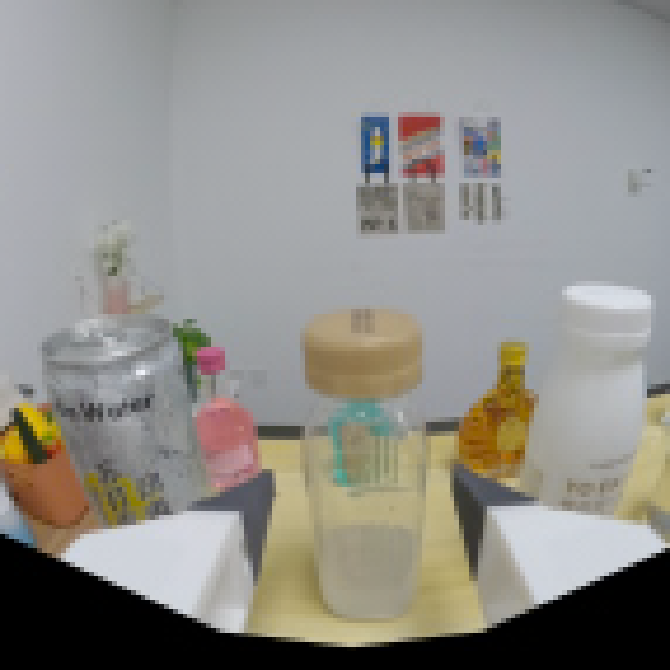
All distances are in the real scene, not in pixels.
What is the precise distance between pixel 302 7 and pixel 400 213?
1.180 meters

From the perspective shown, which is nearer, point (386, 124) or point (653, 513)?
point (653, 513)

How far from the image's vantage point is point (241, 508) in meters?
0.110

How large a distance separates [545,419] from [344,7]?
2126 mm

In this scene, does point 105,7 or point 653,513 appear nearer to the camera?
point 653,513

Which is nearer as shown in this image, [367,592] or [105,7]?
[367,592]

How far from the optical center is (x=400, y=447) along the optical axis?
12.8 centimetres

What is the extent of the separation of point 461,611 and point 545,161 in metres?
2.102

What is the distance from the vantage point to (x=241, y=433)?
0.257m

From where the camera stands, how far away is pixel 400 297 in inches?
77.80

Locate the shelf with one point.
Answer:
(442, 573)

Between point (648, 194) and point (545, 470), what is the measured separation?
247.0 cm

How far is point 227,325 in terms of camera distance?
2059 mm

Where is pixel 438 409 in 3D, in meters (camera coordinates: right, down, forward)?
(0.556, 0.422, 2.173)

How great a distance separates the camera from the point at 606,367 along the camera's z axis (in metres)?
0.124

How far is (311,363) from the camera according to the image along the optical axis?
0.127 m

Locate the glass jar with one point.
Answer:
[363,484]

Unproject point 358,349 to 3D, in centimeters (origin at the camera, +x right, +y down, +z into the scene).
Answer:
(0.7, 0.4, 11.9)

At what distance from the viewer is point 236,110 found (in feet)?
5.632
